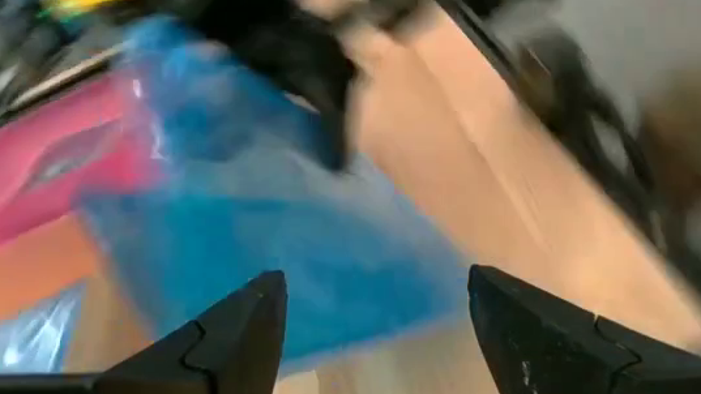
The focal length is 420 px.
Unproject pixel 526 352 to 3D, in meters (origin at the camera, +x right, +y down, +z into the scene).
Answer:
(0.034, 0.030, 0.081)

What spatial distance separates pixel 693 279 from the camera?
0.627 ft

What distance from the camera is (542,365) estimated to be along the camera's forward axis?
7.6 cm

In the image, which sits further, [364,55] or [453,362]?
[364,55]

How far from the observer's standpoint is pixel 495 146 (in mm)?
279

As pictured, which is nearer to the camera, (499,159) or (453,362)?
(453,362)

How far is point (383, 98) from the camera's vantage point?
0.354 m

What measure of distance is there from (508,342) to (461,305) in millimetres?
141

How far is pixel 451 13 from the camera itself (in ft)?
1.292

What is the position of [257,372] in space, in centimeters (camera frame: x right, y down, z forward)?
(-1.8, 3.4, 8.0)

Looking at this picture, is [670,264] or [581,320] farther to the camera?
[670,264]

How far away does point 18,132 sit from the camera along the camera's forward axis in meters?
0.508

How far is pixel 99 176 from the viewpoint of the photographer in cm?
36.8

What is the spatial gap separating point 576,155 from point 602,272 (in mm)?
76

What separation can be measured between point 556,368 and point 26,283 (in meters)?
0.451

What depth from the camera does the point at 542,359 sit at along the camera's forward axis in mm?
76

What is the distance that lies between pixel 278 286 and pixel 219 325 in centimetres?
2.4
